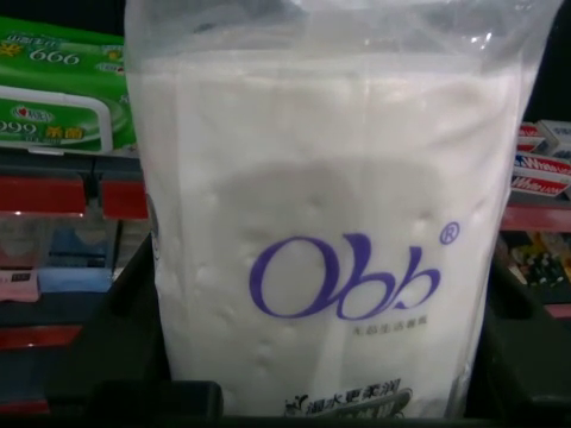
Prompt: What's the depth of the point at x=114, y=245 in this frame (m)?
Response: 0.716 metres

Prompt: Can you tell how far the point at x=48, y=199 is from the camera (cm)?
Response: 35.6 centimetres

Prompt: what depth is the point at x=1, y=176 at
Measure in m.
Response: 0.339 metres

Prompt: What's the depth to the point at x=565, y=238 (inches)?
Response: 43.4 inches

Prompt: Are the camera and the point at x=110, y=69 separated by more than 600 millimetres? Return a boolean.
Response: false

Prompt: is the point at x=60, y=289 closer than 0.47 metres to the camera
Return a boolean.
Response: false

